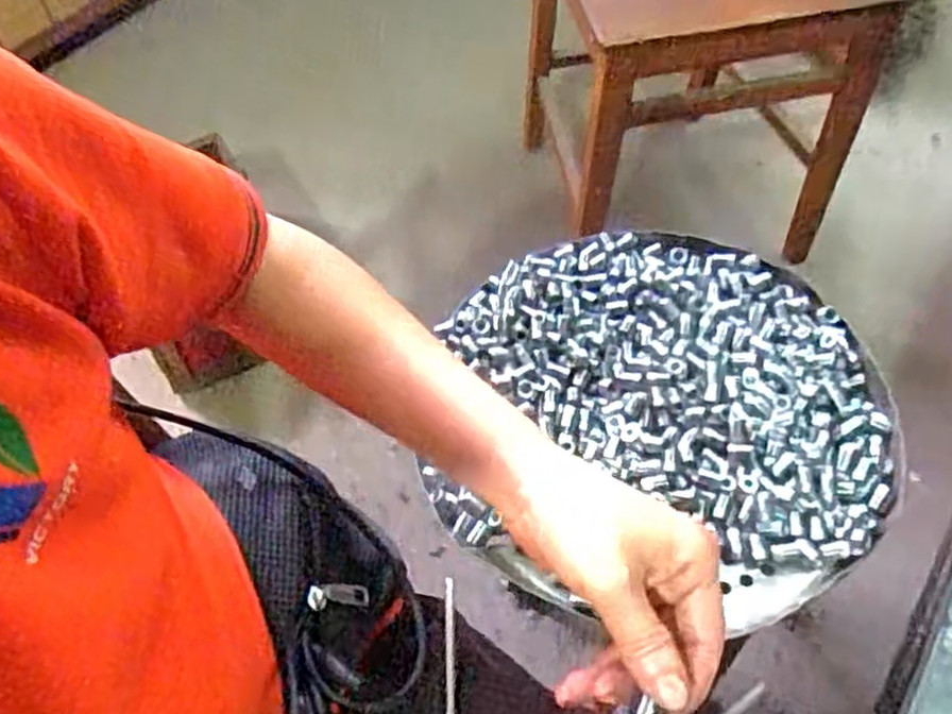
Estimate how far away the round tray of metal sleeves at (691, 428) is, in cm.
68.0
